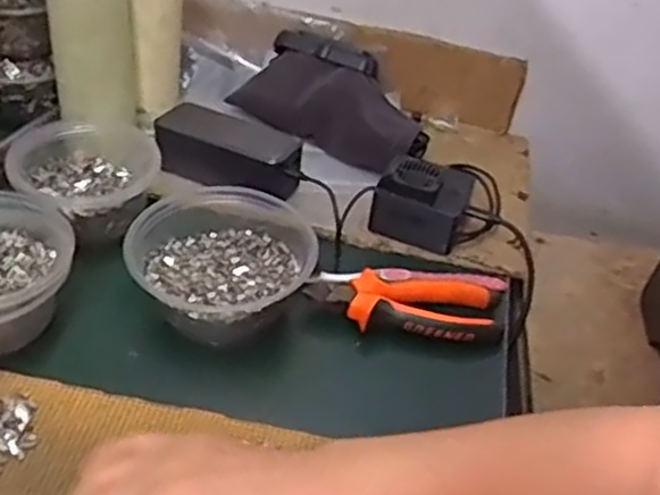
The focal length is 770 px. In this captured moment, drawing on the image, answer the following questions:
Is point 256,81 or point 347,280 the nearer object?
point 347,280

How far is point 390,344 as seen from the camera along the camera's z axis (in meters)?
0.619

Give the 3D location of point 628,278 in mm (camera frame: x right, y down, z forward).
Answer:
(268, 28, 691)

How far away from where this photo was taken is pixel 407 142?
2.382ft

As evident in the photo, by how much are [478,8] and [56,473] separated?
564mm

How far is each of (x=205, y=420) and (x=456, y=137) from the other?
1.401 feet

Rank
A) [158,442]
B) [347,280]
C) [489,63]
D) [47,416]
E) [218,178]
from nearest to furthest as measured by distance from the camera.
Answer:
[158,442]
[47,416]
[347,280]
[218,178]
[489,63]

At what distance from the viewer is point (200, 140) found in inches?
26.62

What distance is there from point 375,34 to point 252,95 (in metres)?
0.146

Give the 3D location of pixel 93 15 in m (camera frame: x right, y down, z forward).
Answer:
(-0.188, -0.185, 0.618)

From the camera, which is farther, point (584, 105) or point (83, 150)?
point (584, 105)

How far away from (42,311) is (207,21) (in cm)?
40.3

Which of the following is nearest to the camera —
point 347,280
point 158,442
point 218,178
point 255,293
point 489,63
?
point 158,442

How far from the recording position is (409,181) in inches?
25.21

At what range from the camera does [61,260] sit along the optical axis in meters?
0.528

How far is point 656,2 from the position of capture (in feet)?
2.296

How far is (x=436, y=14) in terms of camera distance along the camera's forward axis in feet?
2.548

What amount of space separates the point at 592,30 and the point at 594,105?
77 mm

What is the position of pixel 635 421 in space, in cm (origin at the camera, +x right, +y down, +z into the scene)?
(15.9, 9.1, 40.1)

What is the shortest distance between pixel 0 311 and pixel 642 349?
488 millimetres

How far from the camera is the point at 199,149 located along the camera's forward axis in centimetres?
68.1

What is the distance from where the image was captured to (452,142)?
798mm
